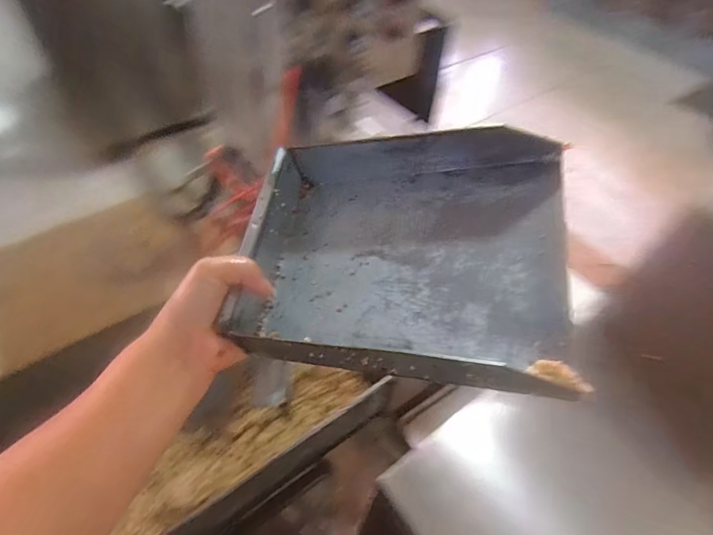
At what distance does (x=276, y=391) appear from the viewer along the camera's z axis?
1014 mm

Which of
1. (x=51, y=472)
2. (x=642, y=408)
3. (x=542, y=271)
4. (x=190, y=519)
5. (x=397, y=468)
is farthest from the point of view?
(x=190, y=519)

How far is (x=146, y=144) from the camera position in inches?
96.86

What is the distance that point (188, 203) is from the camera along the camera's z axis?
226.1 cm

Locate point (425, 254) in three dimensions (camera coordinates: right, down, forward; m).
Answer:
(0.061, -0.012, 0.389)

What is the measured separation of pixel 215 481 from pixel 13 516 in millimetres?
669

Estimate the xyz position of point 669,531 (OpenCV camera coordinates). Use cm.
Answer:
(38.5, 32.5, 55.4)

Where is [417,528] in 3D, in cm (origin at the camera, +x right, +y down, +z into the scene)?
(7.0, 29.7, 50.1)

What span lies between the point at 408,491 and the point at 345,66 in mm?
894

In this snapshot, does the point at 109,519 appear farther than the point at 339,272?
No

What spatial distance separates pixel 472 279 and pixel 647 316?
448 mm

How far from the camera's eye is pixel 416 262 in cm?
38.7

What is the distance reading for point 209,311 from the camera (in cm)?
33.1

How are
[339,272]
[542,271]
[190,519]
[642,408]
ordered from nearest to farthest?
1. [542,271]
2. [339,272]
3. [642,408]
4. [190,519]

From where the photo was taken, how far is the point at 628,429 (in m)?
0.640

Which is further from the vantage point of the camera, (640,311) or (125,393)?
(640,311)

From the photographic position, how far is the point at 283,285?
415 mm

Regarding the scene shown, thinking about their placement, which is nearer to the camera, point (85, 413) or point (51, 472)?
point (51, 472)

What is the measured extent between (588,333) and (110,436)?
0.663 meters

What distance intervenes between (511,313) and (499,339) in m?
0.023

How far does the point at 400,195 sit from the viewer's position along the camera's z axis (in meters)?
0.425

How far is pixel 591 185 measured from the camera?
248.4 centimetres

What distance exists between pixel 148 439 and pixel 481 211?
0.324 metres
